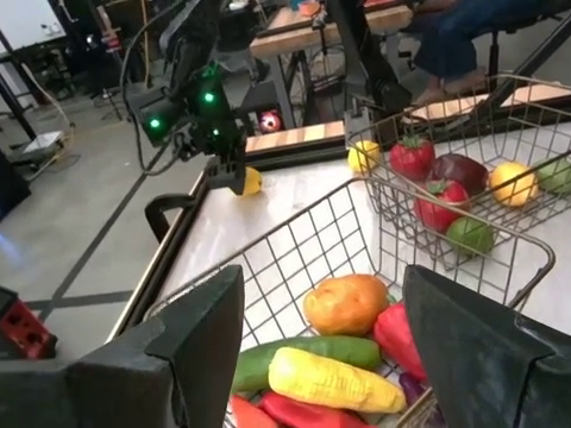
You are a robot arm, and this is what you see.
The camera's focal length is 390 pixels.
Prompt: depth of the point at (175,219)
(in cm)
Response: 68.7 centimetres

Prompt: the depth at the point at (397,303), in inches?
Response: 14.2 inches

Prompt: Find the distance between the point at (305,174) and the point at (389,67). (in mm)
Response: 236 millimetres

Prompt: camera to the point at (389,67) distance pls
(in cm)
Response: 64.6 centimetres

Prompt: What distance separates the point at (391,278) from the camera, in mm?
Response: 473 millimetres

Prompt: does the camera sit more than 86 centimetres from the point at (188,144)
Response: nope

